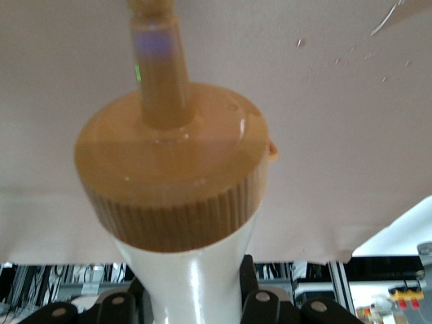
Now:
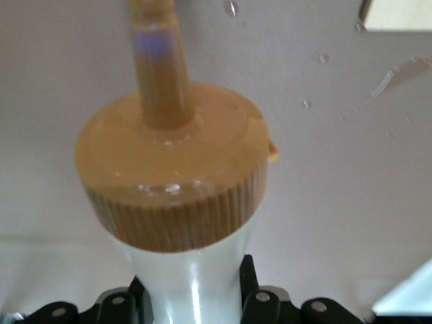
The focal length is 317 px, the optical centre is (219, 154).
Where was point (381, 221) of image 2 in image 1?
[367, 170]
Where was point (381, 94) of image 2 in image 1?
[381, 32]
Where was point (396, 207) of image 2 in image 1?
[384, 155]
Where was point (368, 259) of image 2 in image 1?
[351, 207]
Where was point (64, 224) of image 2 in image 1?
[44, 174]
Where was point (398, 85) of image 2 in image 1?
[401, 22]
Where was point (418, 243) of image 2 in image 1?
[401, 191]
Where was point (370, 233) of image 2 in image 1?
[356, 181]
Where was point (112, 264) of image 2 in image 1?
hidden
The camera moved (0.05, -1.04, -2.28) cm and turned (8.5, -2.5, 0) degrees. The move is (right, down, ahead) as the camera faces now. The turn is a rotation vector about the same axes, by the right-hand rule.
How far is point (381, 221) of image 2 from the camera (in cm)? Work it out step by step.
Same point in image 1: (367, 170)
Lens distortion: small
With the camera's turn undone = (367, 170) rotated by (-8.5, 2.5, 0) degrees = (387, 219)
Disparity in x = 387 - 381 = 6 px, too small to triangulate
Depth ≈ 58.2 cm
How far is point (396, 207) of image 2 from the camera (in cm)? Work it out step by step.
Same point in image 1: (384, 155)
Lens distortion: small
With the camera's turn undone = (384, 155) rotated by (-8.5, 2.5, 0) degrees = (404, 203)
Disparity in x = 404 - 396 = 8 px, too small to triangulate
Depth ≈ 54.7 cm
